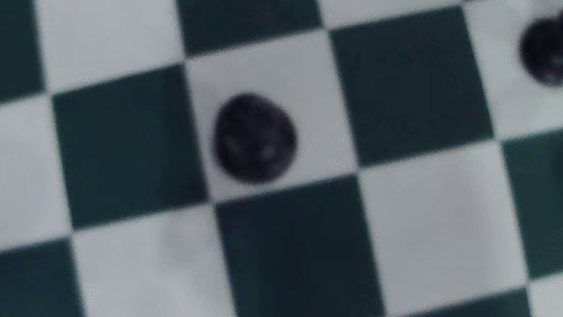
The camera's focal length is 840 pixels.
please estimate depth for the spot at (243,93)
Give it in inches. Round it.
Answer:
About 8 inches
How far does the spot at (383,153) lie from the point of view of this shot? Give it in inches. Round it.
Answer:
About 8 inches
Not the pixel distance, the real one: how far is the spot at (170,68) from the spot at (281,304)? Give it in inches. Round it.
Answer:
About 3 inches
What's the range from the camera to the spot at (281,304)? Give it in inches. Round it.
Answer:
About 8 inches
How far does the camera sit from the spot at (455,78)? Give it in inches. Round it.
Answer:
About 8 inches
How far is the spot at (379,41) located from the spot at (383,153)? Give it in inches. Round it.
Answer:
About 1 inch
how far away is the spot at (170,68) from the camera in this shot
Give it in inches. Round it.
Answer:
About 8 inches
What's the depth to the spot at (434,225)? Give it in inches. Round it.
Answer:
About 8 inches
